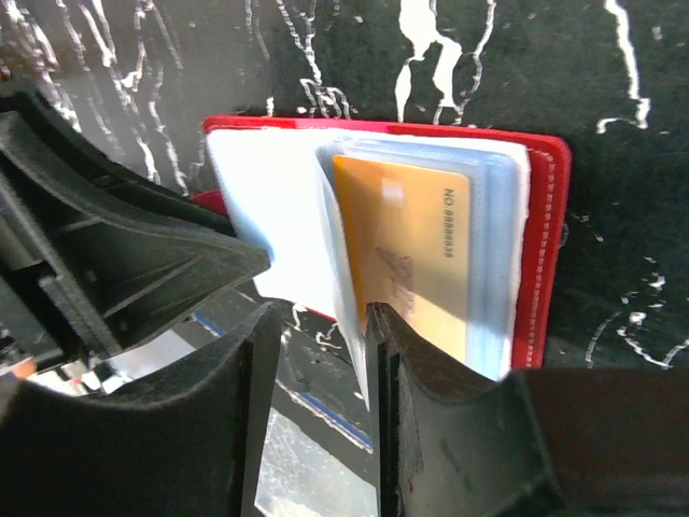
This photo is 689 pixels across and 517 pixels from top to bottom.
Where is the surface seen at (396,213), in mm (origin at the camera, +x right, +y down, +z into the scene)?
(18, -17, 145)

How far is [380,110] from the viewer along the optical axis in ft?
0.474

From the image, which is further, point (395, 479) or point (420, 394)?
point (395, 479)

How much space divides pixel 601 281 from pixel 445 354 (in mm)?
63

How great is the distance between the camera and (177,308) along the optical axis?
19.6 centimetres

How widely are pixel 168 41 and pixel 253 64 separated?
0.060m

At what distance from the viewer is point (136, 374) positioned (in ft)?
2.398

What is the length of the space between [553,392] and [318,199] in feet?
0.465

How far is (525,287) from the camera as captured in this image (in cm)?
13.3

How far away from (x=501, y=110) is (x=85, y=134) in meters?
0.325

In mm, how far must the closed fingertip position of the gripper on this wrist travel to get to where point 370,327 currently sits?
19

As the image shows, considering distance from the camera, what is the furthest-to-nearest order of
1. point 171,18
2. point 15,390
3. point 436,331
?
point 171,18
point 436,331
point 15,390

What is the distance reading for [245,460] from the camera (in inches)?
3.67

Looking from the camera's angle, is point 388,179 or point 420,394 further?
point 388,179

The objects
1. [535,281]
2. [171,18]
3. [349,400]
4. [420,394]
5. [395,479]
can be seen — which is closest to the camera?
[420,394]

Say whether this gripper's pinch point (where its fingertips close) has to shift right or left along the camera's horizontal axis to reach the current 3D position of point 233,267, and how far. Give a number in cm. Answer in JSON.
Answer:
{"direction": "left", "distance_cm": 4.5}

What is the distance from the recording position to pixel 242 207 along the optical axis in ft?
0.663

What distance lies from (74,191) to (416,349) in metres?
0.123

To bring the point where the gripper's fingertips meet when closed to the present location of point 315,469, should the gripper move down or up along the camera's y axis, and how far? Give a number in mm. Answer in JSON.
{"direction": "down", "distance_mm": 165}

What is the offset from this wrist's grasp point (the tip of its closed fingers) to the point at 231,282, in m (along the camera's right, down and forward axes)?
(-0.047, -0.007, 0.058)

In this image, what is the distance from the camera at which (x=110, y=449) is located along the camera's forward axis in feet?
0.149

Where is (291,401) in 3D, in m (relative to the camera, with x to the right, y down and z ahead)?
(-0.041, 0.106, 0.324)

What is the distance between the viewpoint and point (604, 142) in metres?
0.106

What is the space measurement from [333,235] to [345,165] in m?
0.032

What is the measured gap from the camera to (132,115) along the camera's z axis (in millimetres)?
260

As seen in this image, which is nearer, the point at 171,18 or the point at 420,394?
the point at 420,394

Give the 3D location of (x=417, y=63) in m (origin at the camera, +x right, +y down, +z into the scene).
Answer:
(0.022, -0.060, 0.128)
